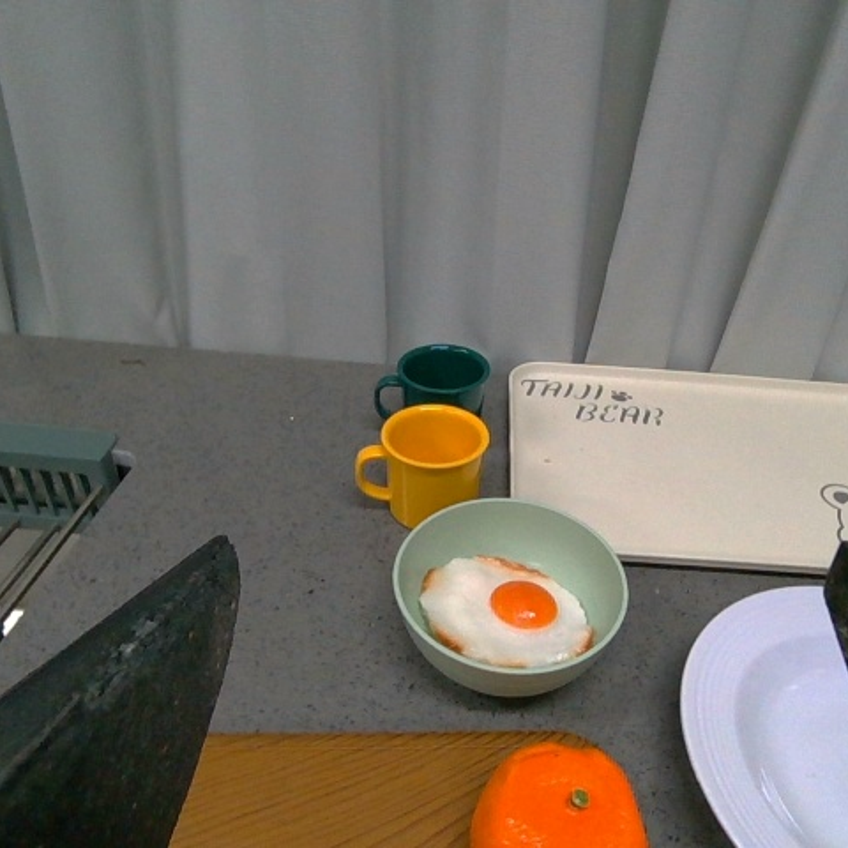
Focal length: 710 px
Does the yellow mug fall short of being as far from the camera as the orange at (552, 795)?
Answer: no
Suppose the yellow mug and the orange at (552, 795) were shifted, keeping their distances from the camera, so it looked straight through both. Which would be in front, the orange at (552, 795) or the yellow mug?
Answer: the orange
